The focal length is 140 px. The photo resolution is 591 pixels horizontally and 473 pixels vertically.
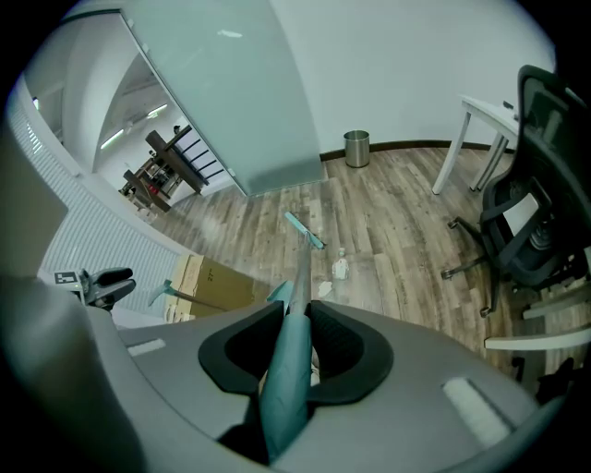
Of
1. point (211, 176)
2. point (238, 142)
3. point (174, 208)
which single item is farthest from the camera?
point (174, 208)

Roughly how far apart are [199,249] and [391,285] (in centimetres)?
178.0

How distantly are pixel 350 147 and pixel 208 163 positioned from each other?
1853mm

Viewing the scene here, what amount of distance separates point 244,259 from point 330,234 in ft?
2.34

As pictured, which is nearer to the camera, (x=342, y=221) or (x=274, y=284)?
(x=274, y=284)

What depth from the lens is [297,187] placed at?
4.424ft

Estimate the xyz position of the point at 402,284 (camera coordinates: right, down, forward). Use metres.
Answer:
(0.595, 0.290, 0.665)

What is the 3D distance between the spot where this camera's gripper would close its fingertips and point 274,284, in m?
0.87

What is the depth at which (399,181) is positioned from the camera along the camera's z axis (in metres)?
1.01

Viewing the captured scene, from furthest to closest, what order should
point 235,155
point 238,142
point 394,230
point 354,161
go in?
point 354,161, point 235,155, point 238,142, point 394,230

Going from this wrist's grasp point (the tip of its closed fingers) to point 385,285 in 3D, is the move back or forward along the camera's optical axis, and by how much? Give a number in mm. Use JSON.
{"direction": "forward", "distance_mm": 587}

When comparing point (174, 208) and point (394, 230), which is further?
point (174, 208)

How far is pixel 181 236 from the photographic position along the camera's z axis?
1.65 m

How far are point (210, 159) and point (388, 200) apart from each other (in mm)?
2176

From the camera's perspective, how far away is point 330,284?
80.3 cm

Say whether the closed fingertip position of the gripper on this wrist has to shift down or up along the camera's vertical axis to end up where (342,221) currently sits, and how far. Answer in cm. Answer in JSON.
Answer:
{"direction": "up", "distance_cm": 14.4}

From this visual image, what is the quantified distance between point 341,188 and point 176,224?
2.54m

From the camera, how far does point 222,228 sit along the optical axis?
140.1 cm

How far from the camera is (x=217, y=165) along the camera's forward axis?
1711mm

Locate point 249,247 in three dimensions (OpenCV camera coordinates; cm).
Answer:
(-41.1, 11.5, 114.6)

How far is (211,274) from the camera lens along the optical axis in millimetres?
628

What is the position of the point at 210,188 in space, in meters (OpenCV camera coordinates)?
(-1.384, -0.703, 1.928)

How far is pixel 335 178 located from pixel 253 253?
1.00m

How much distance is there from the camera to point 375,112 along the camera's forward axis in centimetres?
93.8

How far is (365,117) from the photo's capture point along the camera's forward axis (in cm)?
100.4

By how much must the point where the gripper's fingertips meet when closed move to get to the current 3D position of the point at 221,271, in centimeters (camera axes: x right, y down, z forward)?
(-41.3, 15.2, 58.6)
